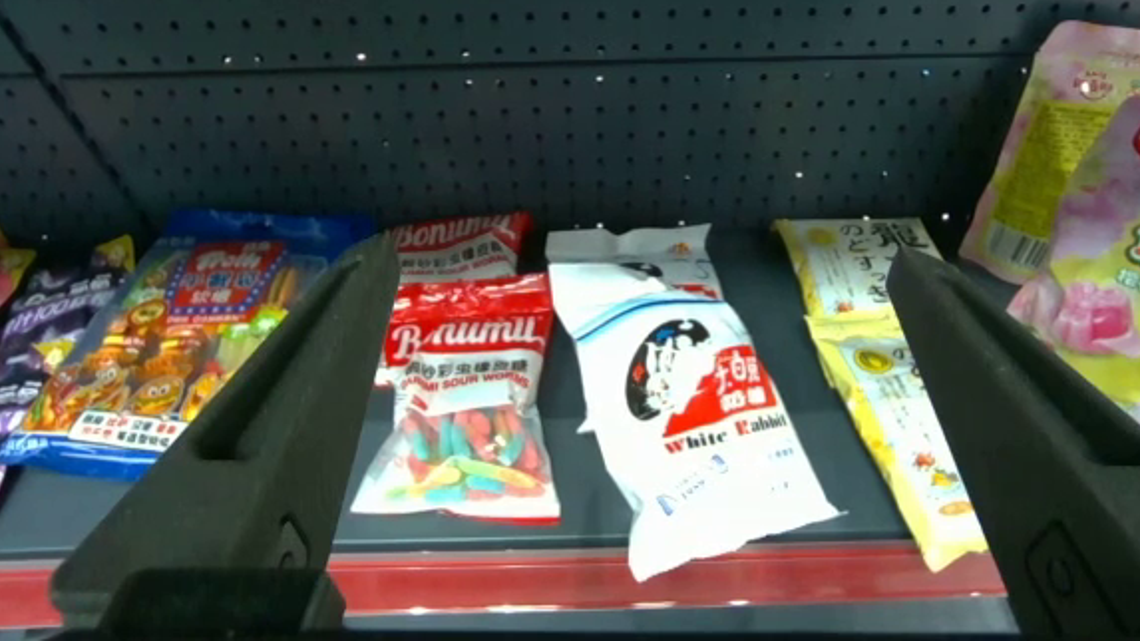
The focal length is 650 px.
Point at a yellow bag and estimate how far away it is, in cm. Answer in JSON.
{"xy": [890, 383], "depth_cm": 45.4}
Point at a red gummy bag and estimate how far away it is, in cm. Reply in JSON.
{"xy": [462, 403], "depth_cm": 43.4}
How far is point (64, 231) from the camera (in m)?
0.581
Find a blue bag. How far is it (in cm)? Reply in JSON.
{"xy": [164, 331], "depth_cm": 46.3}
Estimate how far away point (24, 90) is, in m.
0.484
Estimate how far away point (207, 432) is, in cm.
8.0
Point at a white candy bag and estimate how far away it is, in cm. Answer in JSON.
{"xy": [701, 403], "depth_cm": 41.4}
